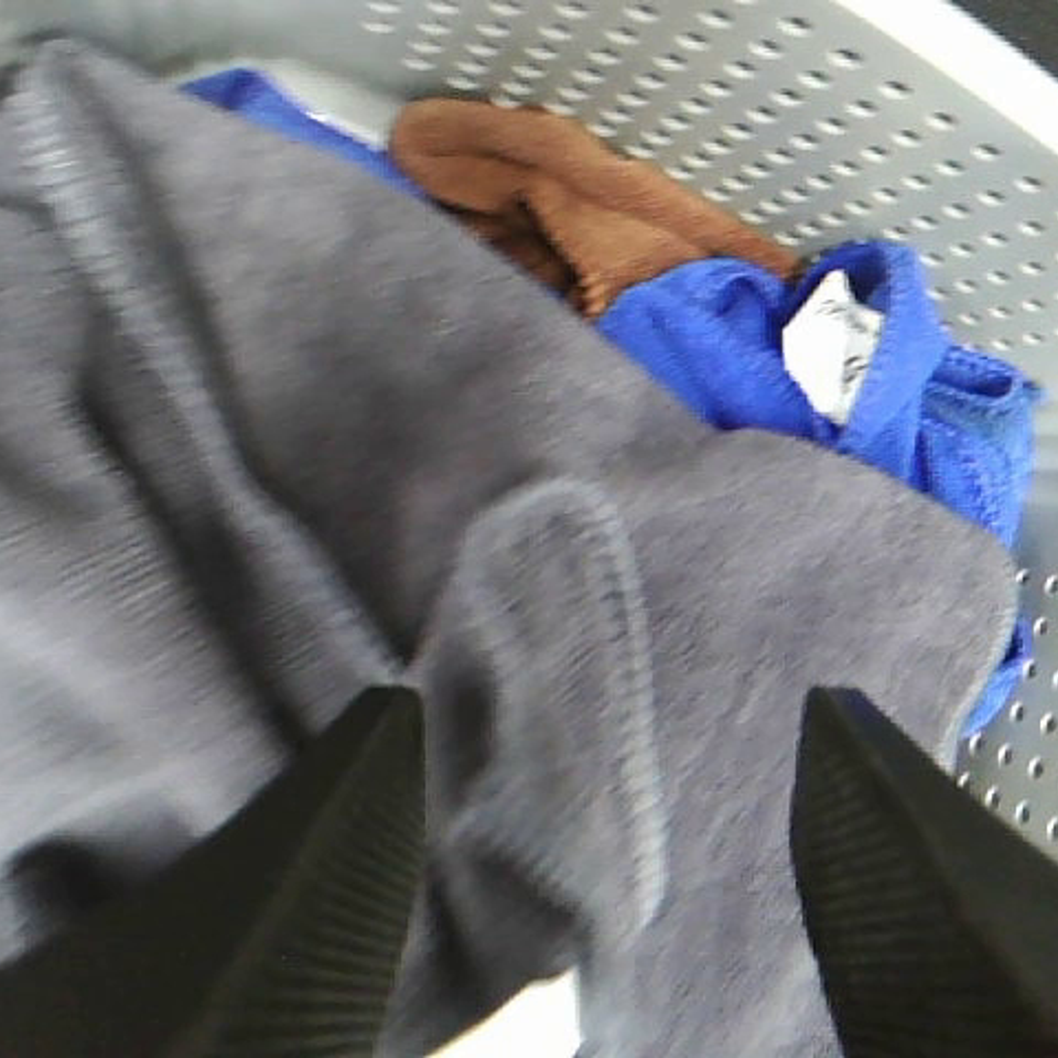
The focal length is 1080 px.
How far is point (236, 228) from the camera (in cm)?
18.9
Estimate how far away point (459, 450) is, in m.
0.185
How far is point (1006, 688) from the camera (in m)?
0.256
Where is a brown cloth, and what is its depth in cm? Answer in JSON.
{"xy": [589, 219], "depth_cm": 24.7}
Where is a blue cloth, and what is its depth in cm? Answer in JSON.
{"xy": [942, 413], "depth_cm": 26.8}
